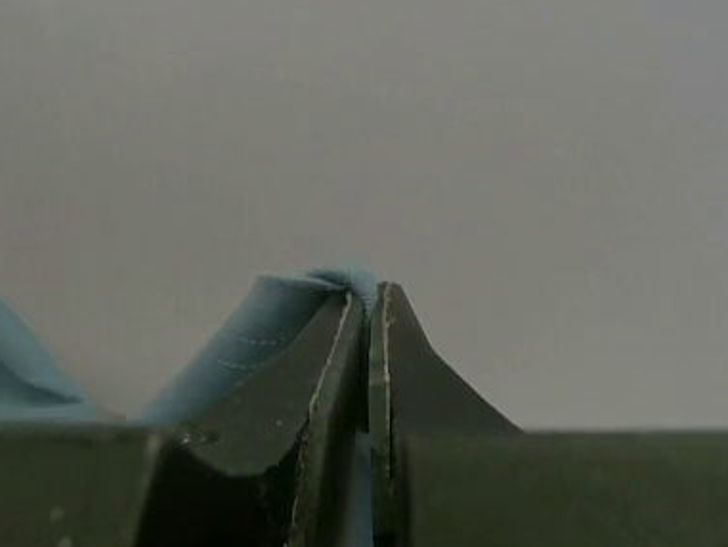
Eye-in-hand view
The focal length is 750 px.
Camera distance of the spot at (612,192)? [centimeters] 48.3
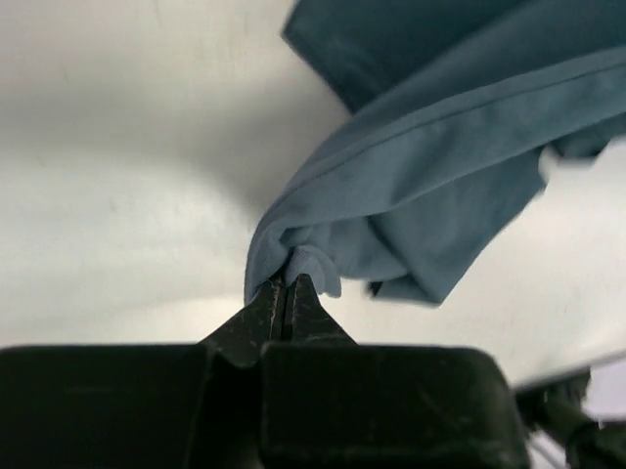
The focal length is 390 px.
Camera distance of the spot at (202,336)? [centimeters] 31.4
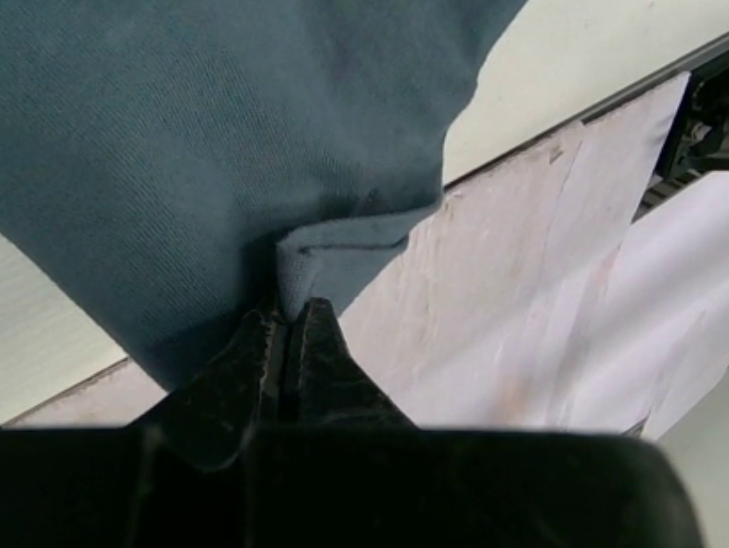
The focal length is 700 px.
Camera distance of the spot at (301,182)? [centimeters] 16.8
